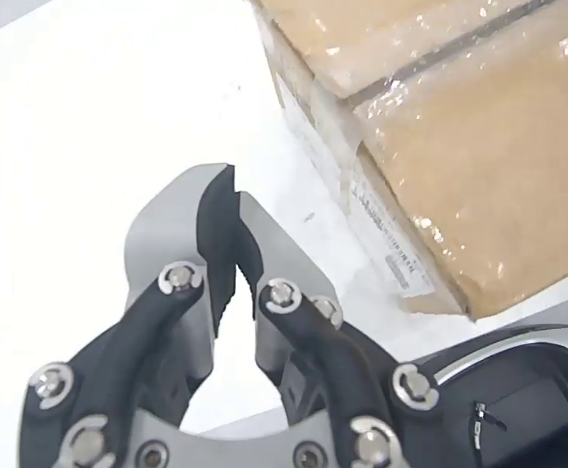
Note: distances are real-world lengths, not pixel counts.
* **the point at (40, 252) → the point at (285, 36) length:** 358 mm.
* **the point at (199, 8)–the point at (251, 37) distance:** 87 mm.
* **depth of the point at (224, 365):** 353 mm.
